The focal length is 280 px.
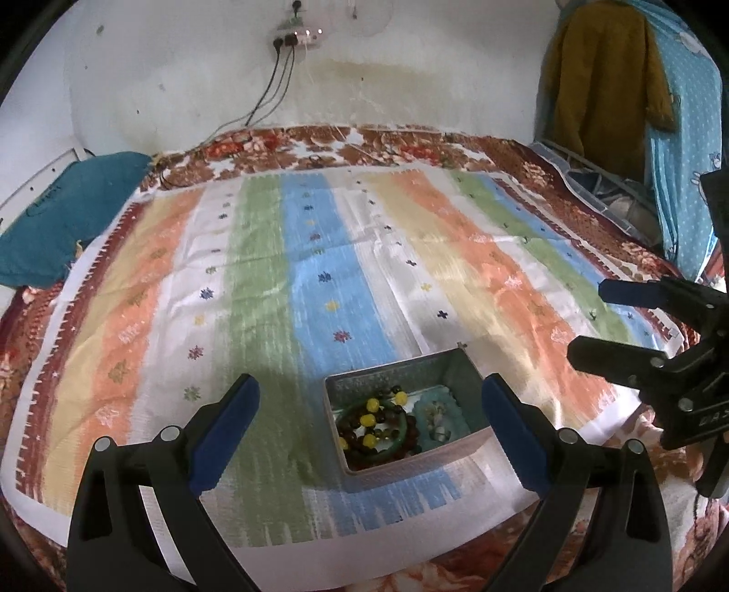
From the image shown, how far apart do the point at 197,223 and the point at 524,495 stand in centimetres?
69.4

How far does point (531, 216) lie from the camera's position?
0.696 metres

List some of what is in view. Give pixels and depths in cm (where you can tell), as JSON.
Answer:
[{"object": "green bangle", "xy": [396, 448]}, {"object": "striped cloth", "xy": [319, 255], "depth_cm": 45.1}, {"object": "small rectangular metal tin", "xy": [401, 414], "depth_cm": 25.2}]

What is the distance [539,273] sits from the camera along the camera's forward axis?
1.603 ft

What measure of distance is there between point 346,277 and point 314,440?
25.1 cm

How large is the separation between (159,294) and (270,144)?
72.2 centimetres

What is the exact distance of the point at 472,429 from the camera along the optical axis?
0.256 meters

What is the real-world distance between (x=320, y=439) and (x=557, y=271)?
555 millimetres

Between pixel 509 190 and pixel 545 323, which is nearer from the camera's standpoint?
pixel 545 323

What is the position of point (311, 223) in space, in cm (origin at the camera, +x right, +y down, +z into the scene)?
(-11.4, -15.2, 52.8)

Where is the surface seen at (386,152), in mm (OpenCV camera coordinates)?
(57, -499, 850)

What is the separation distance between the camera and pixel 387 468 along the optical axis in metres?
0.172

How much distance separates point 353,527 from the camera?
0.179 m

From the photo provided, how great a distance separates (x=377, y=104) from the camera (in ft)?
2.882

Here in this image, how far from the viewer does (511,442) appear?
78 millimetres

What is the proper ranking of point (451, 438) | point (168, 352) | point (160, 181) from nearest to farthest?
point (451, 438)
point (168, 352)
point (160, 181)

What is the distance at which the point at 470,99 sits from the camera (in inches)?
35.94

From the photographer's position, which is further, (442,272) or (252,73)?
(252,73)
